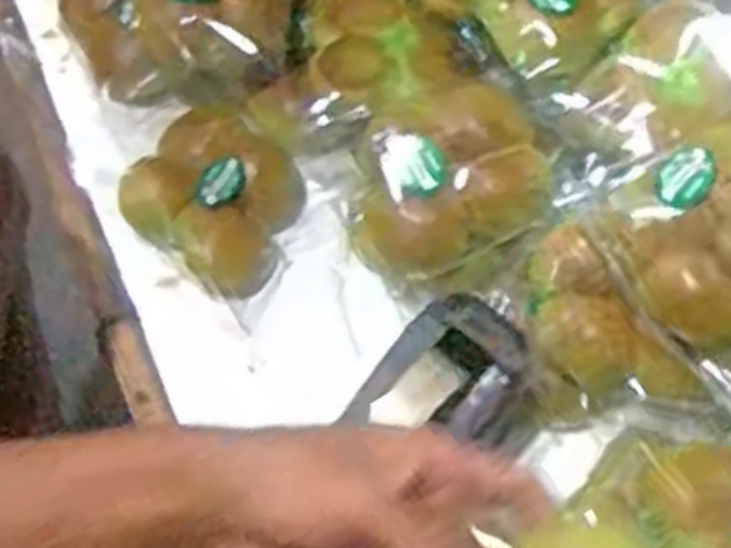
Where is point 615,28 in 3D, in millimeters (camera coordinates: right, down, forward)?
(163, -161, 762)

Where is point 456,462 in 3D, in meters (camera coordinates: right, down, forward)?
(0.036, 0.075, 0.464)

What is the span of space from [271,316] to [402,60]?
0.195 meters

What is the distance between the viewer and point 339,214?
78.8cm

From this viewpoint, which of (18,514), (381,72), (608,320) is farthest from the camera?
(381,72)

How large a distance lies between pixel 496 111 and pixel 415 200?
0.265 ft

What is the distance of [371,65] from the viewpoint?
2.532 feet

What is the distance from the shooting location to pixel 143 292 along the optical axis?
781 millimetres

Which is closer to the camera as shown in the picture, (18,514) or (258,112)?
(18,514)

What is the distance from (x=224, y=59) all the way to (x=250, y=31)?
27 mm

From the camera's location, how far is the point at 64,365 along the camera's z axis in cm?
75.5

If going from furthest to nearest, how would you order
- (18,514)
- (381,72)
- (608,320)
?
1. (381,72)
2. (608,320)
3. (18,514)

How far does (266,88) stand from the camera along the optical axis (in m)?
0.791

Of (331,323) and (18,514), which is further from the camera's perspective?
(331,323)

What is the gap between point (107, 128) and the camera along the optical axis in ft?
2.667

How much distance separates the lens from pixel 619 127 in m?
0.733

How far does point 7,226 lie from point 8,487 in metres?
0.212

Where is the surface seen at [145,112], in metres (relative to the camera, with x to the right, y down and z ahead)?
(-0.156, -0.114, 0.804)

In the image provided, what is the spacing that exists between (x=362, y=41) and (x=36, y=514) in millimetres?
448

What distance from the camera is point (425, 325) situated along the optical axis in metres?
0.665

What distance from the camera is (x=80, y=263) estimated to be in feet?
2.496

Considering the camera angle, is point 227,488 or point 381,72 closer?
point 227,488

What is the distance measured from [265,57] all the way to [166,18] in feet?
0.236
